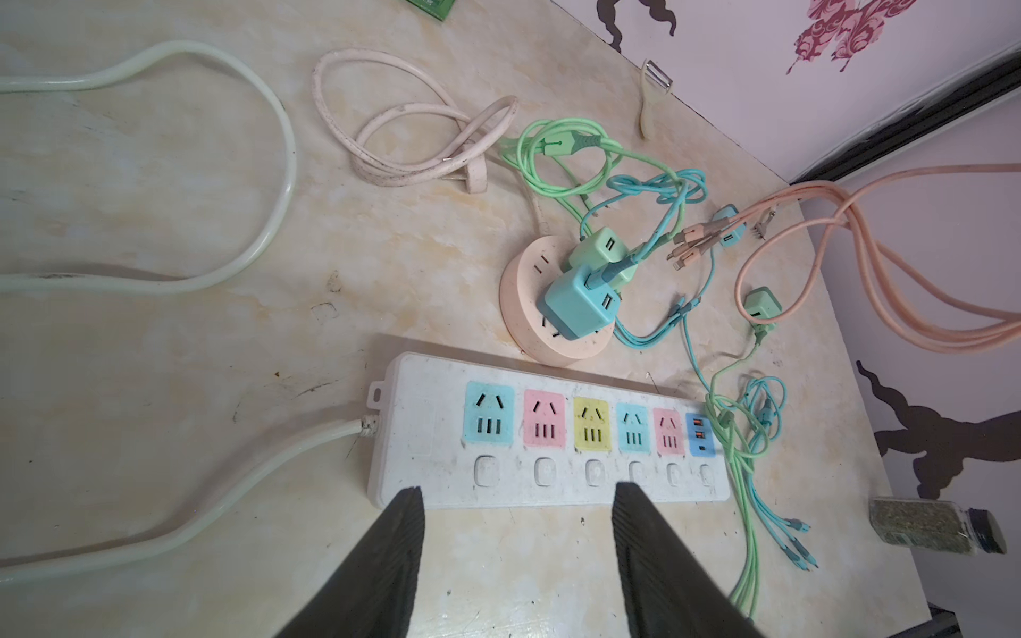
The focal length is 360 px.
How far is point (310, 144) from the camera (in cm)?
25.1
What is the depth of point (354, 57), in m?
0.287
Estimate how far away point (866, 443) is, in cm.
55.8
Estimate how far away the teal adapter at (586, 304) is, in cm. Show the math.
Physical size ≈ 4.3 cm
Opposite edges: (570, 270), (598, 329)
Apparent size = √((598 − 570)² + (329 − 270)²) = 65 px
Depth = focal length × physical size / apparent size = 360 × 4.3 / 65 = 23.8 cm
